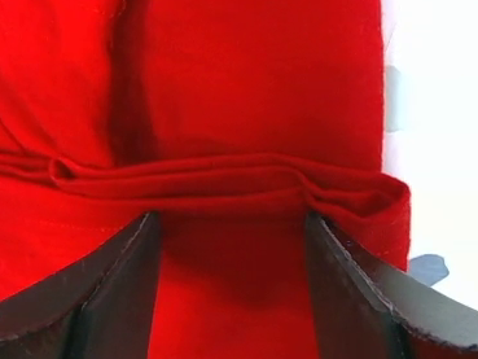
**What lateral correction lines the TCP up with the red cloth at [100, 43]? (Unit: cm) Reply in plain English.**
Roughly 3.5 cm left.

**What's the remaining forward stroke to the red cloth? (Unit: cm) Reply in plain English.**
About 3.0 cm.

